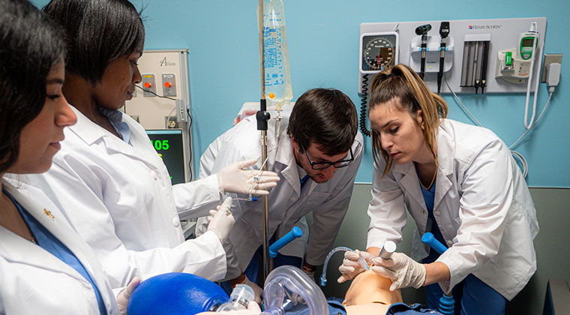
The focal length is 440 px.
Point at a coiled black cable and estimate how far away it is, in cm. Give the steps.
Location: (364, 106)
Edges: (364, 74), (364, 135)
Apparent size = 135 - 74 = 61 px
Actual size: about 24.9 cm
Distance = focal length * actual size / apparent size = 440 * 24.9 / 61 = 179.6 cm
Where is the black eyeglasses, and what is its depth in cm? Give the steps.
Location: (330, 163)
Edges: (310, 163), (353, 160)
Apparent size = sqrt((353 - 310)^2 + (163 - 160)^2) = 43 px
Actual size: about 13.3 cm
Distance = focal length * actual size / apparent size = 440 * 13.3 / 43 = 136.1 cm
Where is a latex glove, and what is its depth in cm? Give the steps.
Location: (245, 179)
Edges: (217, 177), (277, 181)
Apparent size = sqrt((277 - 217)^2 + (181 - 177)^2) = 60 px
Actual size: about 17.6 cm
Distance = focal length * actual size / apparent size = 440 * 17.6 / 60 = 129.1 cm
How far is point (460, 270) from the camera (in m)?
1.252
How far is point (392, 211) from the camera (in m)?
1.526
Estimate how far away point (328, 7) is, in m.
1.797
